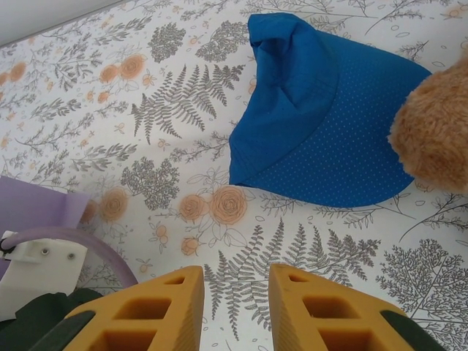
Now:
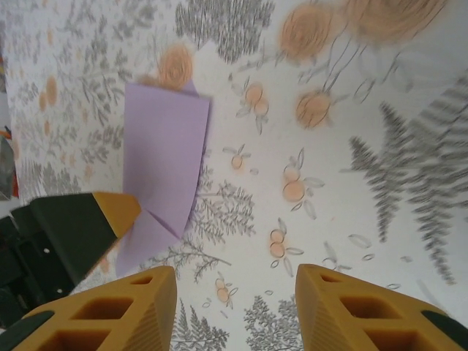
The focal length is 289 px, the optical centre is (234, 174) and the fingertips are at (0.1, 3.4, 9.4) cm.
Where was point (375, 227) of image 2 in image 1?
[210, 311]
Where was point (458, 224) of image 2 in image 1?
[242, 311]
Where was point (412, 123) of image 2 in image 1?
[229, 261]
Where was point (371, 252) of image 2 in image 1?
[207, 326]
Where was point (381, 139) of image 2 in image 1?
[217, 266]
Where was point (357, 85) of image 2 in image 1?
[210, 239]
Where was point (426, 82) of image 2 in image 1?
[235, 245]
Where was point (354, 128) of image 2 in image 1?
[206, 259]
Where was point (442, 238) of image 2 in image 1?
[236, 317]
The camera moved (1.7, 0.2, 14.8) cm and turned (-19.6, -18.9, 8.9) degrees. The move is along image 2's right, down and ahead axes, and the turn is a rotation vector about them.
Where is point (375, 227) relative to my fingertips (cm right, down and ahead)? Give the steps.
Same point in image 1: (210, 311)
Lens distortion: small
With the camera's turn undone = (210, 311) rotated by (19.6, 18.9, -8.9) degrees = (318, 200)
Shift in x = 318 - 375 = -57 px
Pixels from centre = 318 - 234 = 84 px
Depth = (focal length * move right - pixels from centre * move ahead) / shift = (289 * 1.7 - 84 * 14.8) / (-57) = (491.3 - 1243.2) / (-57) = -751.9 / (-57) = 13.2 cm
Right of the camera = (x - centre x) * depth / focal length = (375 - 234) * 13.2 / 289 = 6.4 cm
Down from the camera = (y - centre y) * depth / focal length = (227 - 174) * 13.2 / 289 = 2.4 cm
Offset = (right, down, depth) - fingertips = (6.4, 2.4, 13.2) - (0.1, 3.4, 9.4) = (6.3, -1.0, 3.8) cm
Between the fingers? no
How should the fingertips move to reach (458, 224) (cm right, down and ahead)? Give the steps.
Same point in image 1: (242, 311)
Lens distortion: small
With the camera's turn undone = (242, 311) rotated by (19.6, 18.9, -8.9) degrees = (351, 198)
Shift in x = 351 - 458 = -107 px
Pixels from centre = 351 - 234 = 117 px
Depth = (focal length * move right - pixels from centre * move ahead) / shift = (289 * 1.7 - 117 * 14.8) / (-107) = (491.3 - 1731.6) / (-107) = -1240.3 / (-107) = 11.6 cm
Right of the camera = (x - centre x) * depth / focal length = (458 - 234) * 11.6 / 289 = 9.0 cm
Down from the camera = (y - centre y) * depth / focal length = (224 - 174) * 11.6 / 289 = 2.0 cm
Offset = (right, down, depth) - fingertips = (9.0, 2.0, 11.6) - (0.1, 3.4, 9.4) = (8.9, -1.4, 2.2) cm
Between the fingers? no
